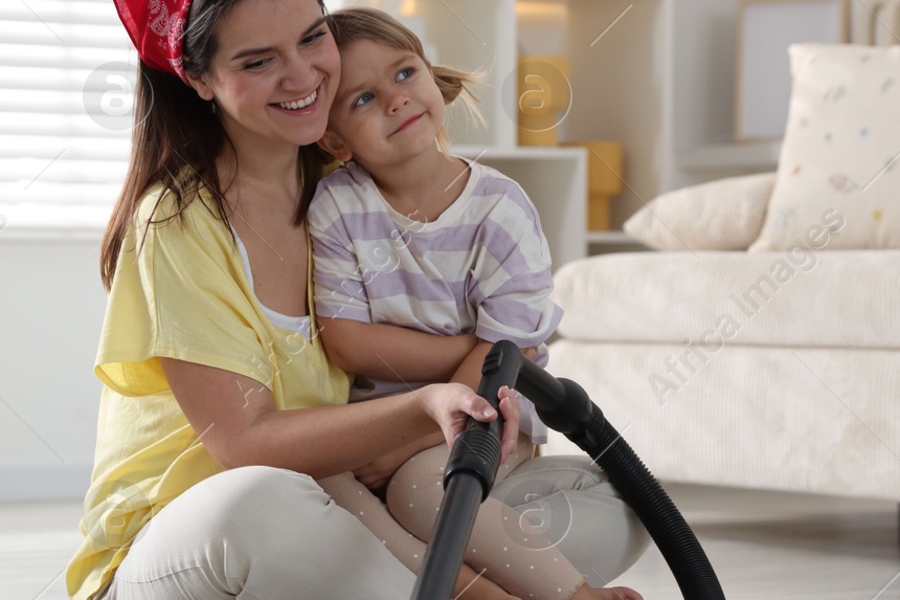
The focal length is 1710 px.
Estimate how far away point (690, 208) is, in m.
2.971
